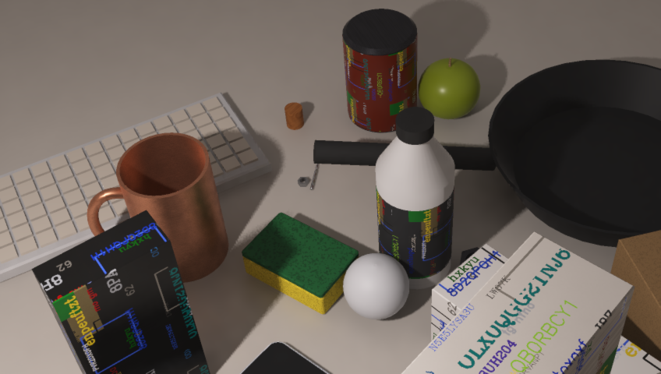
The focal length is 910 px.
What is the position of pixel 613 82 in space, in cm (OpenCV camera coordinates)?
(29.3, -10.9, 94.4)

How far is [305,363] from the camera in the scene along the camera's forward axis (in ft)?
2.478

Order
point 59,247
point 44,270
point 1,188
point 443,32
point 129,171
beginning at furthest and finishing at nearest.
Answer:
point 443,32, point 1,188, point 59,247, point 129,171, point 44,270

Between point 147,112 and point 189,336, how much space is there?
36.6 centimetres

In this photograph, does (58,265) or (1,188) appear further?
(1,188)

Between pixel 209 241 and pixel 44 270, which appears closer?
pixel 44 270

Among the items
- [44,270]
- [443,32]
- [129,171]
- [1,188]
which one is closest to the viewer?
[44,270]

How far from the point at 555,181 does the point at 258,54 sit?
38.1cm

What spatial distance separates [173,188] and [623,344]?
0.422 metres

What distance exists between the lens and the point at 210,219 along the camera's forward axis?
802 mm

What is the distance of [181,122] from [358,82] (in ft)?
0.645

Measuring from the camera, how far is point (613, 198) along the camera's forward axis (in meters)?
0.864

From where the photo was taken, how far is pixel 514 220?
0.859 meters

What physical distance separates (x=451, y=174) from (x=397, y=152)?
0.050 m

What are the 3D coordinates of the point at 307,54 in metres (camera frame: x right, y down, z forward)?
(-0.027, -0.154, 1.055)

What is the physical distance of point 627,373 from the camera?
0.656 metres

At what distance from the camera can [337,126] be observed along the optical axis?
96.6 cm

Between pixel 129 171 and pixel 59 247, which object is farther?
pixel 59 247

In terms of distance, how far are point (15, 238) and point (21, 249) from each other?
1.7 centimetres

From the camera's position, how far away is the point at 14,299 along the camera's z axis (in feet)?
2.735

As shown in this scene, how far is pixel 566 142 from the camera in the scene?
92.0cm

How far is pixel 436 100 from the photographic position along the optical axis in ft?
3.040

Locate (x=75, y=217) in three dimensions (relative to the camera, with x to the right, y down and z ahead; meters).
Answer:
(-0.246, 0.030, 0.878)
